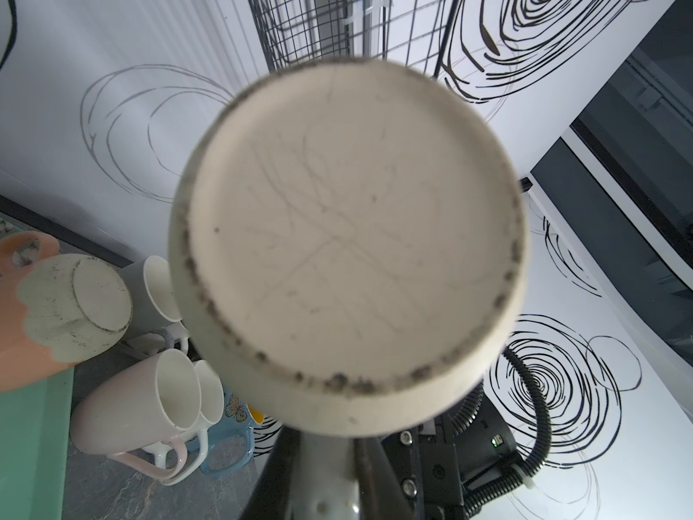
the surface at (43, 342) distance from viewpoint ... 205 mm
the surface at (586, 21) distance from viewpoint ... 465 mm
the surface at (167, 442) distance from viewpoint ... 282 mm
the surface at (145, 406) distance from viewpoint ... 260 mm
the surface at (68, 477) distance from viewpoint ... 251 mm
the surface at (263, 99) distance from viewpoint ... 63 mm
